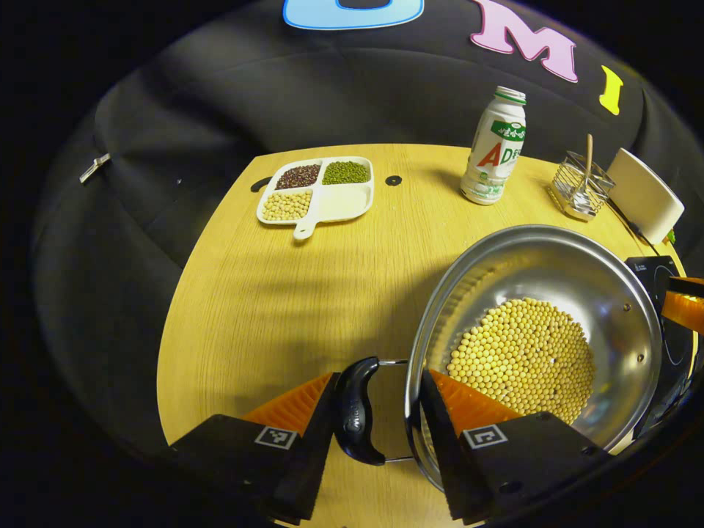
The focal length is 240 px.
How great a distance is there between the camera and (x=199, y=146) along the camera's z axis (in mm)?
398

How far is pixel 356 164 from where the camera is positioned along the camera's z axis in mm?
352

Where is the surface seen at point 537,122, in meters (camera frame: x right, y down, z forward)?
(0.476, -0.439, 0.360)

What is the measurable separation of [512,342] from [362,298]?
15.8 cm

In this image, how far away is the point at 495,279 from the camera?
0.184m

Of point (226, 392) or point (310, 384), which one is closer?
point (310, 384)

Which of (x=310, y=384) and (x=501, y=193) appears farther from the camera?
(x=501, y=193)

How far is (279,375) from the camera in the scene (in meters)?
0.189

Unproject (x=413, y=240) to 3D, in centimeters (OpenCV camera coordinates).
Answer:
(7.2, -3.1, 27.0)

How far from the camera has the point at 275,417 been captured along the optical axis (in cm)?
8.1

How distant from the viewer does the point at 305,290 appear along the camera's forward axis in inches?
9.55

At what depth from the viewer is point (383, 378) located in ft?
0.591

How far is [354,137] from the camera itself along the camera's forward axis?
46.2 centimetres

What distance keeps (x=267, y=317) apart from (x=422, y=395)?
0.577 feet

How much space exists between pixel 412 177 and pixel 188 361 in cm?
43.3

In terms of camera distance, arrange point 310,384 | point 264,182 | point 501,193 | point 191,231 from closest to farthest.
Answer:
point 310,384 → point 501,193 → point 264,182 → point 191,231

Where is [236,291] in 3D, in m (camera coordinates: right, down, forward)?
(-0.136, 0.035, 0.250)

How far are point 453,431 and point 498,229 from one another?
0.290 metres

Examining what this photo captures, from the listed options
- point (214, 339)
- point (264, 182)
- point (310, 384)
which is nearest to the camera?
point (310, 384)

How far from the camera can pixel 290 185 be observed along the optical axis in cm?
33.2

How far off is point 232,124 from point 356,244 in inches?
17.12

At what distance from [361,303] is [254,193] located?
0.931 feet

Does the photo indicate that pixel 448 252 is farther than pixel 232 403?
Yes
